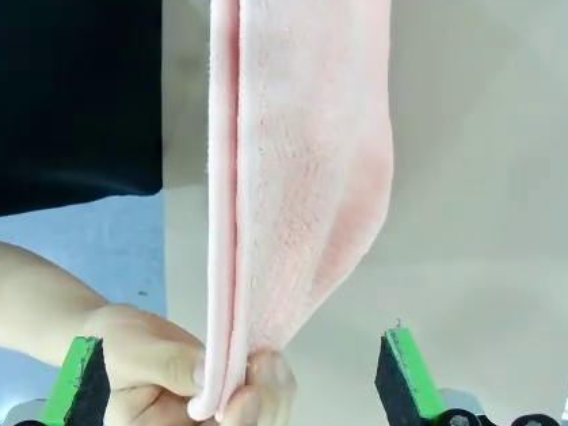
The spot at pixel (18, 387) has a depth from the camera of 225.5 cm.
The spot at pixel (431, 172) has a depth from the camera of 57.8 cm.
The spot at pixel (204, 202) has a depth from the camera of 68.9 cm.
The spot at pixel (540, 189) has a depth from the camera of 53.6 cm.
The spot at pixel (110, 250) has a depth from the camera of 185.6 cm.
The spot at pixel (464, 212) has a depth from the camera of 57.1 cm.
